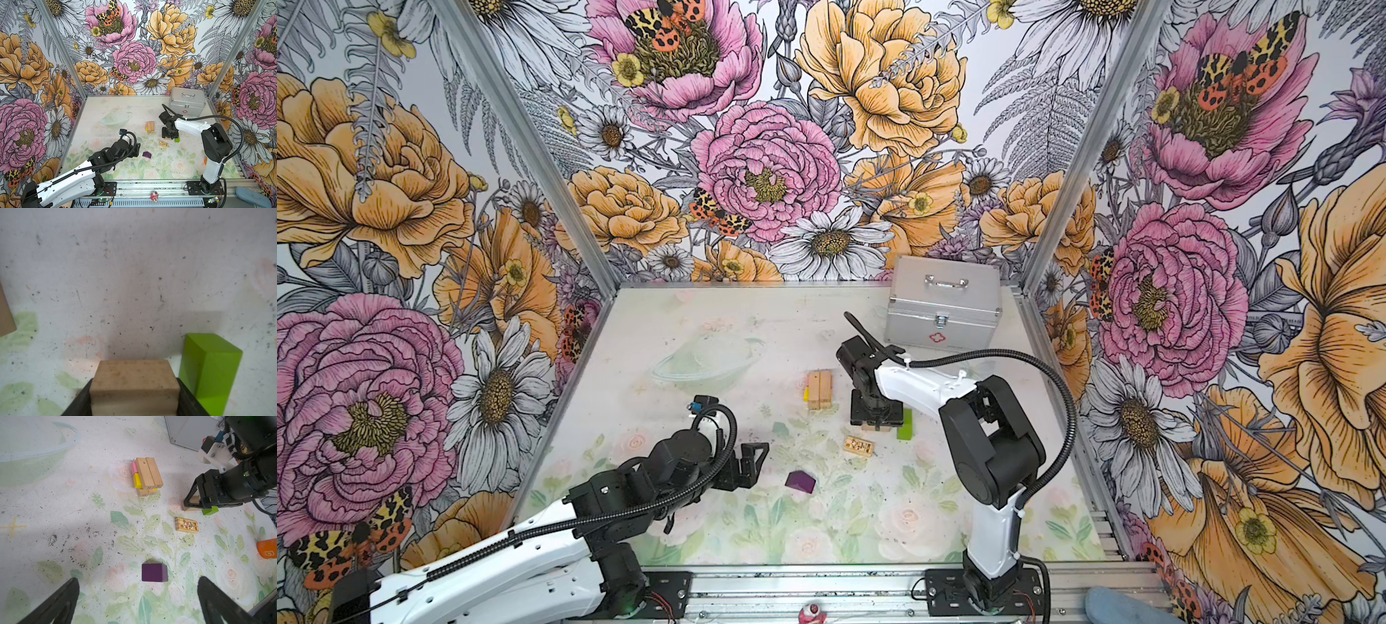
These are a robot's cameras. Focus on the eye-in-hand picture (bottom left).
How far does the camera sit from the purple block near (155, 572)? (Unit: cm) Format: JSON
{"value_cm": 23.0}
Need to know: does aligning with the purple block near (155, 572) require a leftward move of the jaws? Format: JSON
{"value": false}
